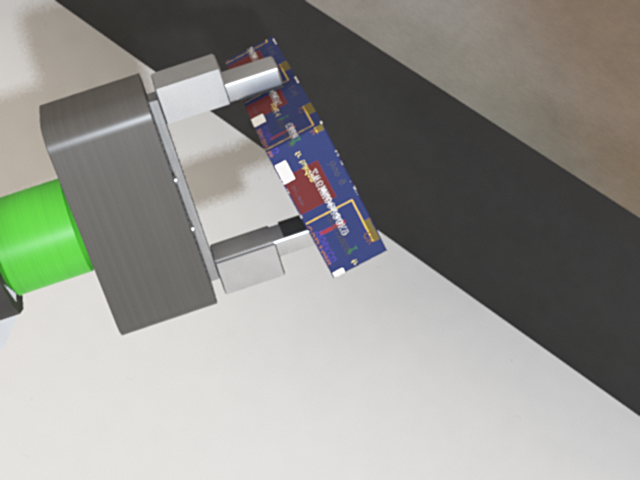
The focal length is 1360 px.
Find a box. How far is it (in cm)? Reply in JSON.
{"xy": [310, 167], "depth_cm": 75.4}
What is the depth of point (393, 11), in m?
2.248
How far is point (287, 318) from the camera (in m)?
1.123
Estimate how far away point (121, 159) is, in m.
0.787
